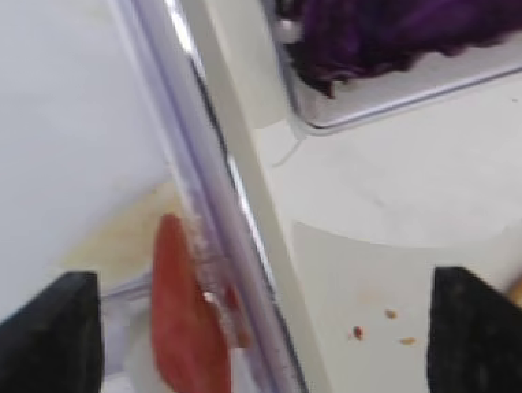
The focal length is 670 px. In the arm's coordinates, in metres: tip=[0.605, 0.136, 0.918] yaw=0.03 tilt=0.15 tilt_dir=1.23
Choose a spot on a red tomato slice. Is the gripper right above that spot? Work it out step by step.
Red tomato slice: at (189, 344)
Where the gripper would land: (242, 158)
Error right in the image: about -0.018 m
Error up in the image: about -0.049 m
Image right, in the arm's axes = (cos(yaw), sin(yaw)) = (cos(0.03), sin(0.03)) = (1.000, 0.030)
Image up, in the arm's axes = (-sin(yaw), cos(yaw)) = (-0.030, 1.000)
Move = error right * image right + error up * image up = -0.018 * (1.000, 0.030) + (-0.049) * (-0.030, 1.000) = (-0.017, -0.050) m
New position = tip + move = (0.605, 0.136) + (-0.017, -0.050) = (0.588, 0.086) m
Distance to move = sqrt((-0.017)^2 + (-0.050)^2) = 0.053 m
Lined up (within 0.02 m)? 0.053 >= 0.02, so no
